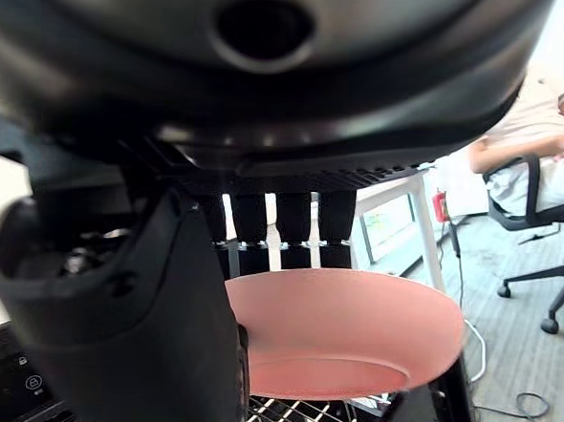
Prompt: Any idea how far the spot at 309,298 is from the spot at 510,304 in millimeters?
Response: 1492 millimeters

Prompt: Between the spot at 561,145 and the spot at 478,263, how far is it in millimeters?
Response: 680 millimeters

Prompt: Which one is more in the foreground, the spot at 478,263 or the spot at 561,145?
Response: the spot at 561,145

